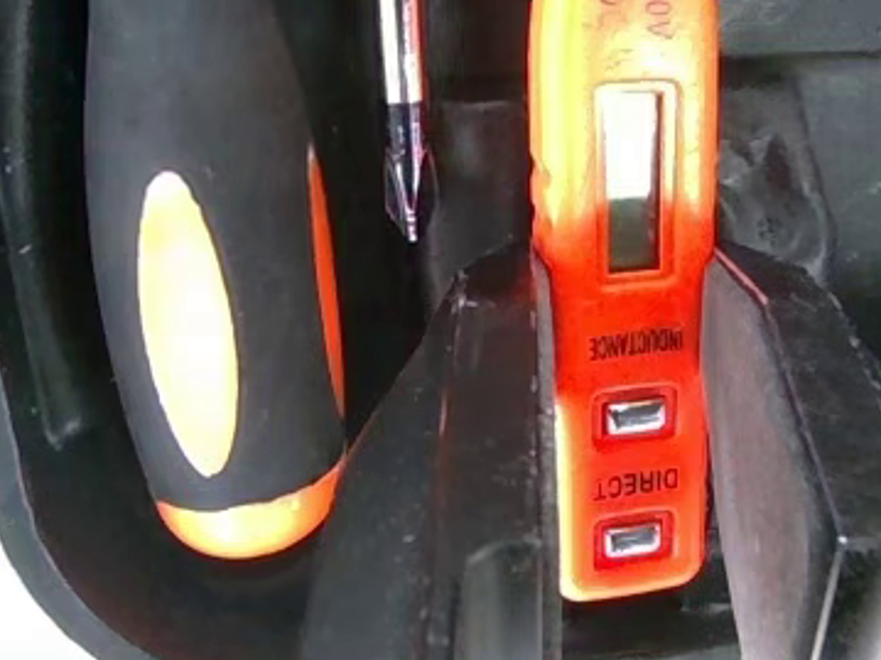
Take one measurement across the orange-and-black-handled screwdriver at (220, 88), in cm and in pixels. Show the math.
Physical size ≈ 1.9 cm
Endpoints: (86, 104), (296, 80)
Size in the image = √((296 − 86)² + (104 − 80)²) = 211 px
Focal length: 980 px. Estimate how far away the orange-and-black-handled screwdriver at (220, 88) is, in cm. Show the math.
Depth = focal length × physical size / size in the image = 980 × 1.9 / 211 = 8.8 cm
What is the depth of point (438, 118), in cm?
10.1
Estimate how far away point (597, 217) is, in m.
0.094
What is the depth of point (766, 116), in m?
0.106
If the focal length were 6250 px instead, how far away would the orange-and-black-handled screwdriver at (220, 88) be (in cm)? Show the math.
Depth = focal length × physical size / size in the image = 6250 × 1.9 / 211 = 56.3 cm
